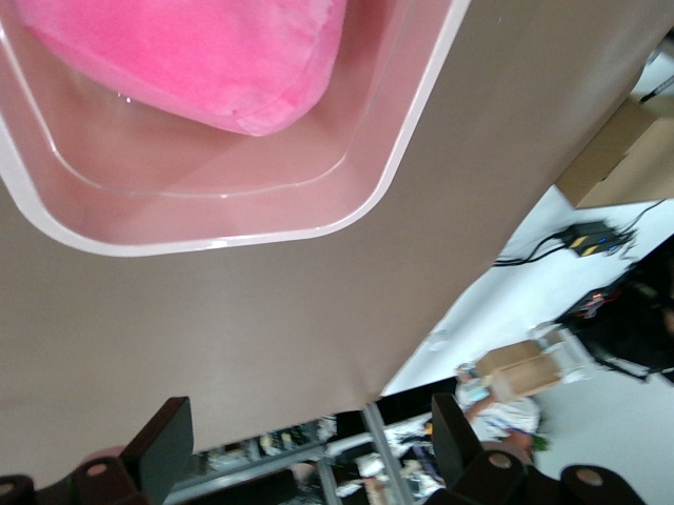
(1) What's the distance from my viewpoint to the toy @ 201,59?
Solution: 271 mm
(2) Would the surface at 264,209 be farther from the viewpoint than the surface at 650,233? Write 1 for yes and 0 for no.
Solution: 0
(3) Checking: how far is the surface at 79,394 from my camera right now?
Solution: 674 mm
